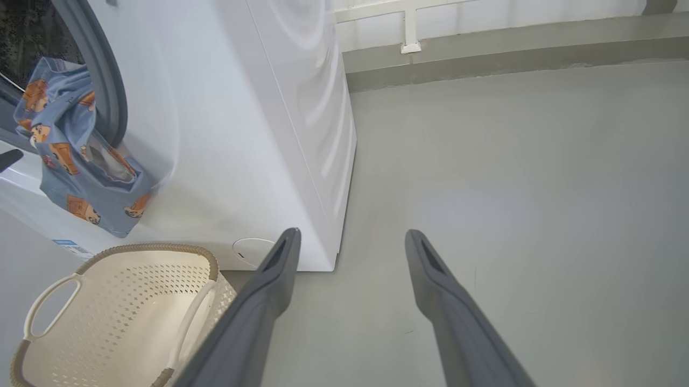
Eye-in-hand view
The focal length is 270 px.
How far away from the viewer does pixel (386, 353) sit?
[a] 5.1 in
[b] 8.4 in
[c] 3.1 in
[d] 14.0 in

d

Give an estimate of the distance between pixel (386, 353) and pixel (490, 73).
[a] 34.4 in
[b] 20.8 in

a

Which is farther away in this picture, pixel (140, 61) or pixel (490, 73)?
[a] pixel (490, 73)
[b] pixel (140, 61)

a

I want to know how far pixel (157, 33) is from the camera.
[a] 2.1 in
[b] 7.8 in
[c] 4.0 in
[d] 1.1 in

b

